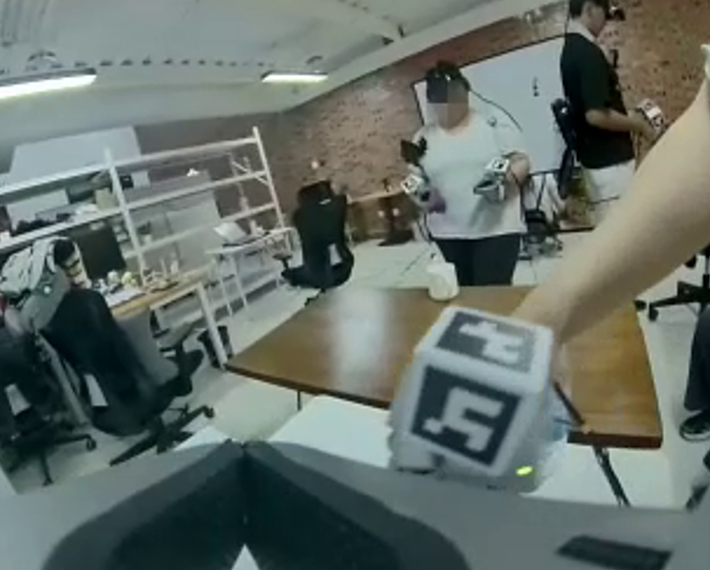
depth of pixel (x=24, y=446)
(Unit: m) Digits only.
1.29
depth of pixel (x=214, y=371)
(Unit: m) Digits only.
2.40
depth of pixel (x=125, y=62)
(Unit: m) Digits only.
2.65
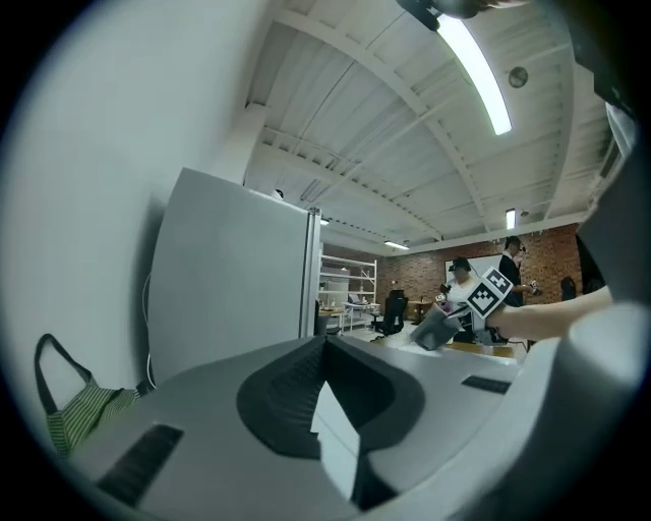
depth of pixel (x=442, y=325)
(Unit: m) Digits only.
0.33
depth of pixel (x=334, y=154)
(Unit: m) Digits only.
1.95
depth of pixel (x=284, y=190)
(Unit: m) Digits only.
2.95
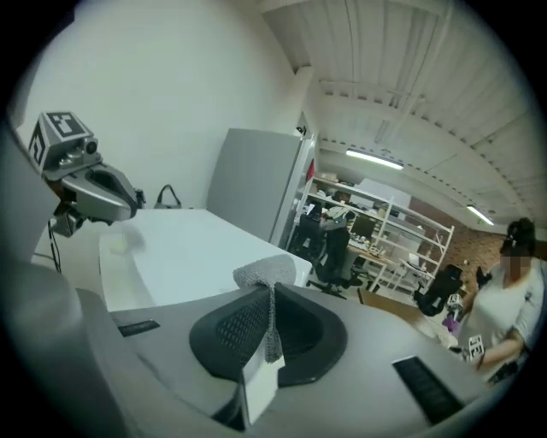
depth of pixel (x=237, y=251)
(Unit: m) Digits only.
0.29
depth of pixel (x=270, y=168)
(Unit: m) Digits only.
0.70
depth of pixel (x=374, y=145)
(Unit: m) Digits only.
2.30
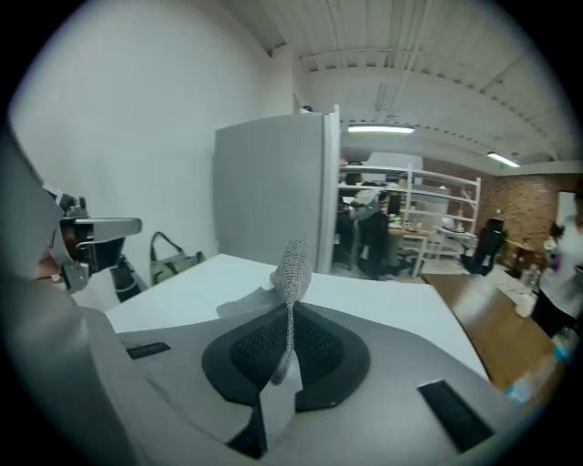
depth of pixel (x=265, y=169)
(Unit: m) Digits only.
0.53
depth of pixel (x=311, y=236)
(Unit: m) Digits only.
0.56
depth of pixel (x=329, y=207)
(Unit: m) Digits only.
0.50
